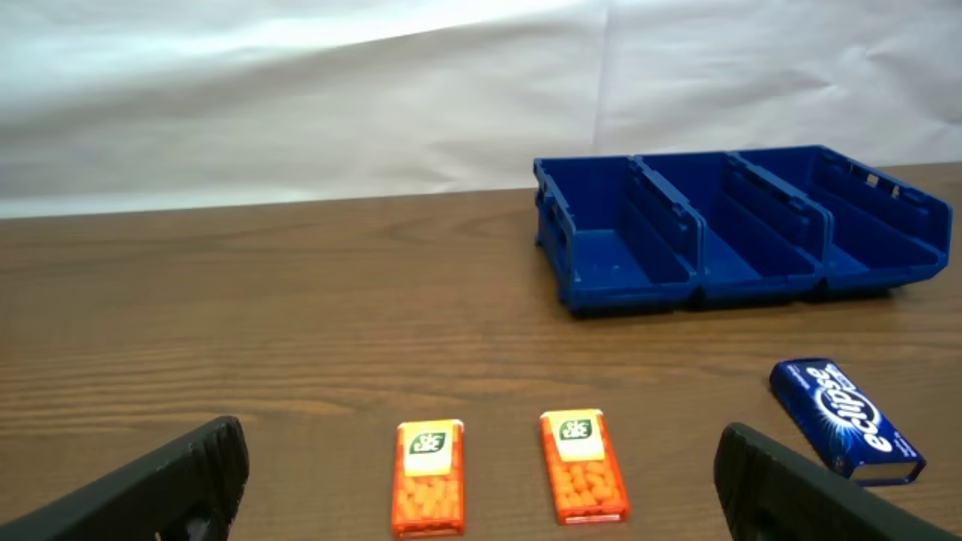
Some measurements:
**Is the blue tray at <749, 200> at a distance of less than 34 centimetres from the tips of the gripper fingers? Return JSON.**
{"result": false}

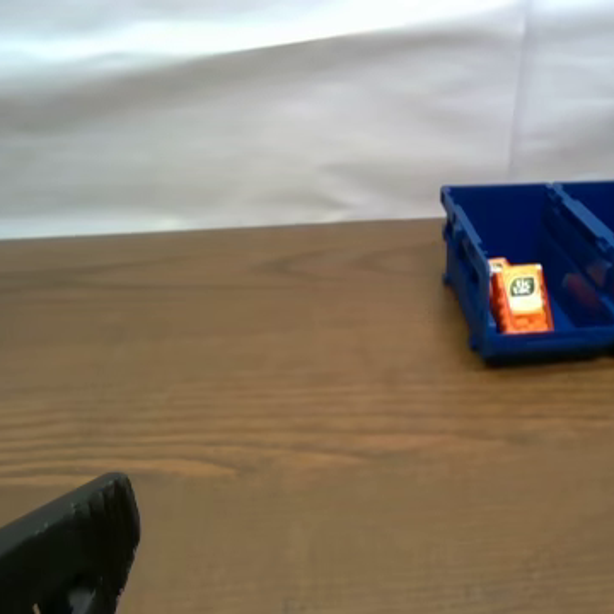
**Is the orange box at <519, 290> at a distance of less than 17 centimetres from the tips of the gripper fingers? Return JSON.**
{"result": false}

